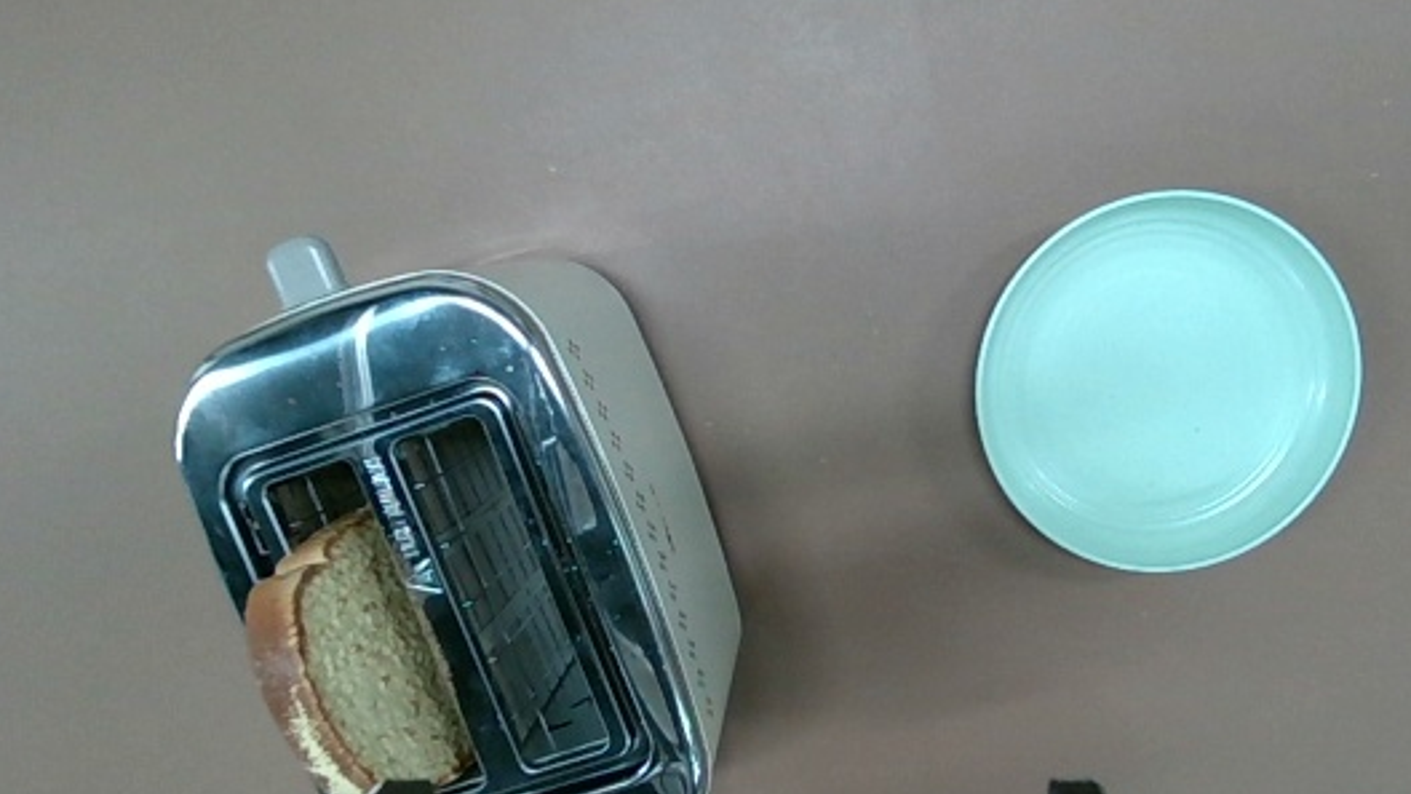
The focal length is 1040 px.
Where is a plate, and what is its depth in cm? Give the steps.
Pixel: (1166, 383)
Opposite edges: (1030, 519), (1307, 242)
Apparent span = √((1307 − 1030)² + (519 − 242)²) = 392 px
Actual span ≈ 19.8 cm
Depth = focal length × actual span / apparent span = 1040 × 19.8 / 392 = 52.5 cm
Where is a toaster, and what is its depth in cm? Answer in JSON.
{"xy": [485, 410], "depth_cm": 37.4}
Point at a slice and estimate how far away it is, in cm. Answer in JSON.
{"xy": [348, 658], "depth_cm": 36.8}
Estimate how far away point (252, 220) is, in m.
0.54
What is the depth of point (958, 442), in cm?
56.1
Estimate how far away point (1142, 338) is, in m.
0.54
